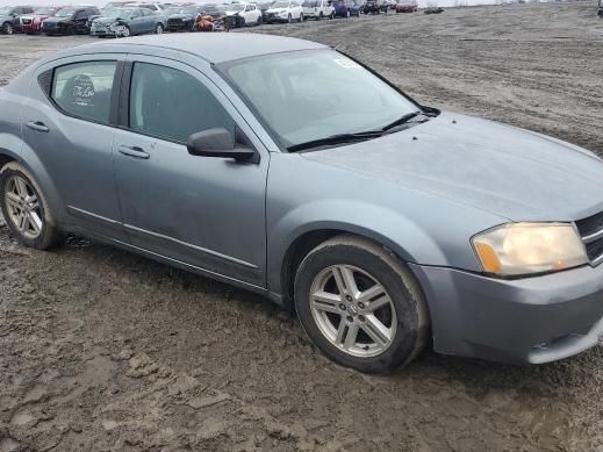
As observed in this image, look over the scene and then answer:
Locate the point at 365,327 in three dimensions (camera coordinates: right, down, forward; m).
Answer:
(0.32, 0.51, 3.33)

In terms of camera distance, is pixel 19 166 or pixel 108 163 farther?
pixel 19 166

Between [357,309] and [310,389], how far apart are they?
462 millimetres

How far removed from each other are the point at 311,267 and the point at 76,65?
2478 millimetres

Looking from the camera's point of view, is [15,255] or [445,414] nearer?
[445,414]

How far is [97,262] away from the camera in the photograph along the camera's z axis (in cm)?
494

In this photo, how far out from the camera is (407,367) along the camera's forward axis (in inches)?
135

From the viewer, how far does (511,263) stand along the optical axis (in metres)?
2.89

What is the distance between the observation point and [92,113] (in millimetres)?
4432

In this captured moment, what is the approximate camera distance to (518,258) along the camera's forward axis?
114 inches

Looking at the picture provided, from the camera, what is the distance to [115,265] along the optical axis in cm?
486

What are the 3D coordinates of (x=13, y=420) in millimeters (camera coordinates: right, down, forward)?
(-1355, 913, 3082)

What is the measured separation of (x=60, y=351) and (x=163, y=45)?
199 cm

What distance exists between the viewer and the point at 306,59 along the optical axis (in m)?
4.37

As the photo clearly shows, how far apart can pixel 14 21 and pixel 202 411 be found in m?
40.1

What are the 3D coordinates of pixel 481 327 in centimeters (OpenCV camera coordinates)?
(81, 45, 296)

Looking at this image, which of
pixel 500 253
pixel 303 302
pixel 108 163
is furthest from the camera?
pixel 108 163

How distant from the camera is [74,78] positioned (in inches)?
183

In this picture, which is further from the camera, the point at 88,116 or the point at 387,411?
the point at 88,116

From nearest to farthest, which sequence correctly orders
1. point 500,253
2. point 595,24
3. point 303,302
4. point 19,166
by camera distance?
point 500,253
point 303,302
point 19,166
point 595,24

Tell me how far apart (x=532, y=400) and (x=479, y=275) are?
74 centimetres

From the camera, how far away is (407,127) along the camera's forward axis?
4.08 metres

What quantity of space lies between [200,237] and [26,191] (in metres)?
1.95
